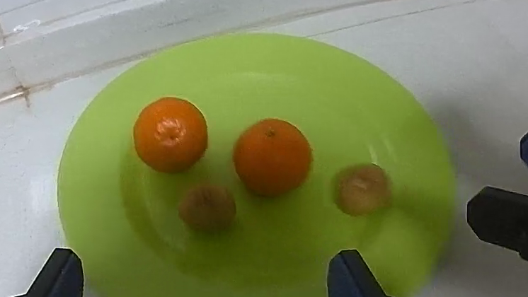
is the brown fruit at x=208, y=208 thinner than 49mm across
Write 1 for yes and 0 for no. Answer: 1
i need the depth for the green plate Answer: Roughly 189mm
